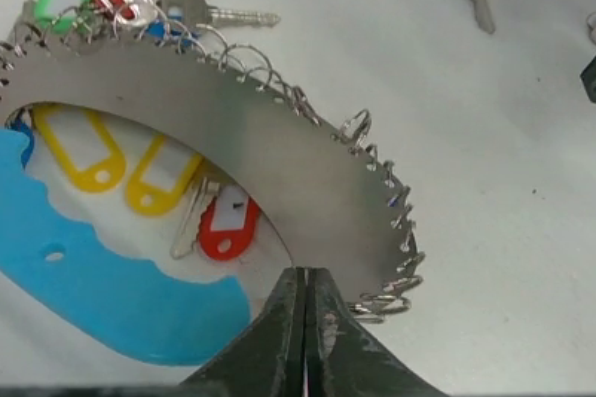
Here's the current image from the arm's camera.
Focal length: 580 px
The red tag near (228,222) measures 27 mm across.
From the look of it, the red tag near (228,222) is 219 mm from the camera.
